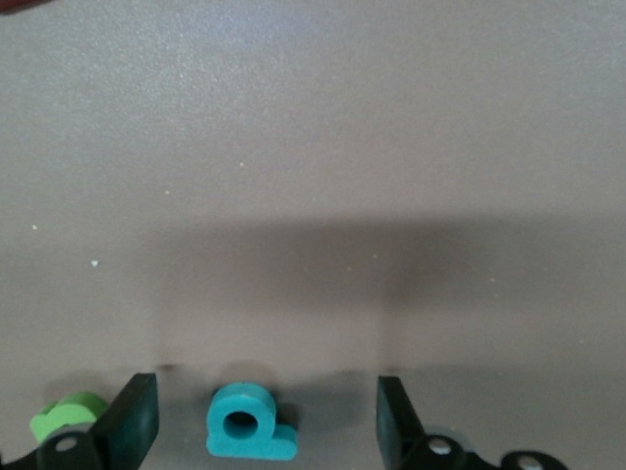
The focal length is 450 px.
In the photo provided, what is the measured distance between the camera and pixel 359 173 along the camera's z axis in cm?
14.8

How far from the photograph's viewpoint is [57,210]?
0.487ft

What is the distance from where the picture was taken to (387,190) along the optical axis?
0.490ft

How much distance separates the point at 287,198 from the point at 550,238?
0.09 m

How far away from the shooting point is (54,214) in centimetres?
14.9

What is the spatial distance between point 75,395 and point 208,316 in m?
0.06

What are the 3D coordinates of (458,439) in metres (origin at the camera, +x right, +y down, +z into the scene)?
(0.053, 0.074, 0.165)

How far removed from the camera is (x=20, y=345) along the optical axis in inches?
6.16

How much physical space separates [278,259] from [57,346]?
0.09 meters

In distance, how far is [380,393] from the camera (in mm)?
142

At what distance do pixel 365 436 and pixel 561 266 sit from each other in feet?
0.30

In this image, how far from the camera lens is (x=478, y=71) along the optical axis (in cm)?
14.3

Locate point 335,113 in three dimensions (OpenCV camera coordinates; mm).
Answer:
(7, -39, 145)

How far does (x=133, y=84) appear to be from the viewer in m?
0.14

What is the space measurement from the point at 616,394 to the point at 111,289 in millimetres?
182

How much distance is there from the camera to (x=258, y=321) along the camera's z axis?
0.16 metres

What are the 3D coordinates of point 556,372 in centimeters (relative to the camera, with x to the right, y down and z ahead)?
(8.6, 4.9, 16.1)

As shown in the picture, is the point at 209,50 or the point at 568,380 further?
the point at 568,380

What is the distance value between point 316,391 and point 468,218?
0.261 feet
